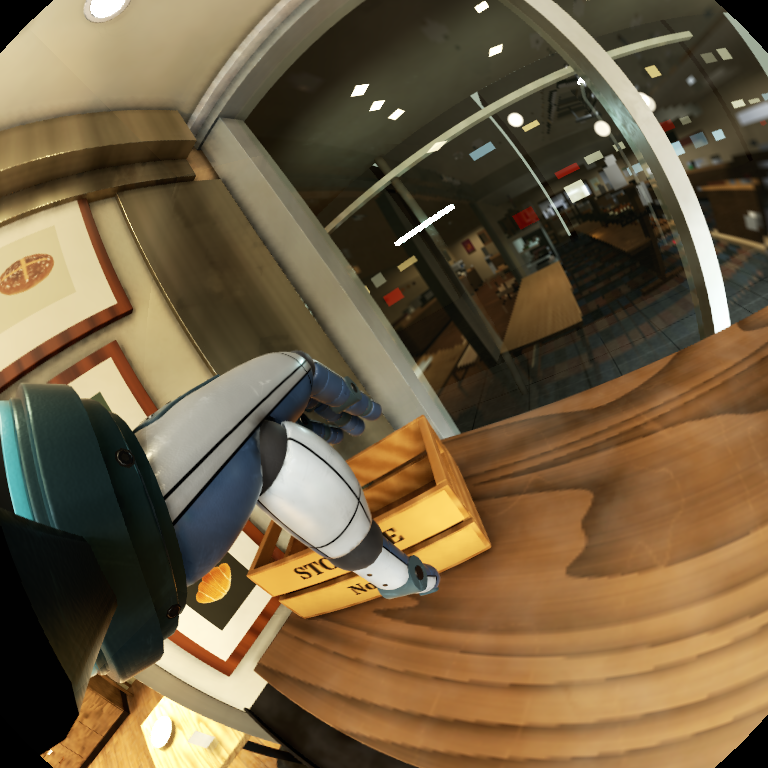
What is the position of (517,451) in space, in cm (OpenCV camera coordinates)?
(13.8, 7.0, 29.1)

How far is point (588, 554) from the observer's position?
148 mm

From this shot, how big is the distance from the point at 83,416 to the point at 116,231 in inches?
28.68

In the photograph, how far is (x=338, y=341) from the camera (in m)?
0.82

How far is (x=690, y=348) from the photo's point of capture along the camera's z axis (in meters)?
0.21

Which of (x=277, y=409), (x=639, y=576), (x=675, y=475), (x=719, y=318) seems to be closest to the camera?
(x=277, y=409)

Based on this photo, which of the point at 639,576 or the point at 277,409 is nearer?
the point at 277,409

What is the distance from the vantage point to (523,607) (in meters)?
0.15

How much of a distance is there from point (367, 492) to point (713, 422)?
0.35m

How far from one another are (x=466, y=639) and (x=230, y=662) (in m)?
0.46

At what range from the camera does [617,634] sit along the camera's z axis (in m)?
0.09

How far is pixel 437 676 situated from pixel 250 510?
7.21 inches

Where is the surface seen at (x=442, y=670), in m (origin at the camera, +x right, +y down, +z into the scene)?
(0.038, 0.185, 0.133)

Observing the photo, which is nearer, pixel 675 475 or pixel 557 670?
pixel 557 670

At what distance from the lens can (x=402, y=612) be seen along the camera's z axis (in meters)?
0.20

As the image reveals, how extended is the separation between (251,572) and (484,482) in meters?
0.24

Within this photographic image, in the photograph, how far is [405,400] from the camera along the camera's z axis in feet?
2.71

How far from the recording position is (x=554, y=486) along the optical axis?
0.722 ft

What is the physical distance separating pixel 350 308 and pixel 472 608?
693 mm

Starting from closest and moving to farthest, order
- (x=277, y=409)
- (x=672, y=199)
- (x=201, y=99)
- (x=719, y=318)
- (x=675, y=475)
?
(x=277, y=409) < (x=675, y=475) < (x=672, y=199) < (x=719, y=318) < (x=201, y=99)

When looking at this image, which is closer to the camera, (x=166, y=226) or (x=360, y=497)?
(x=360, y=497)

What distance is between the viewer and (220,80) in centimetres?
45.5

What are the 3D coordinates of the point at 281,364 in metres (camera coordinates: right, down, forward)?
(-0.037, -0.007, 0.105)
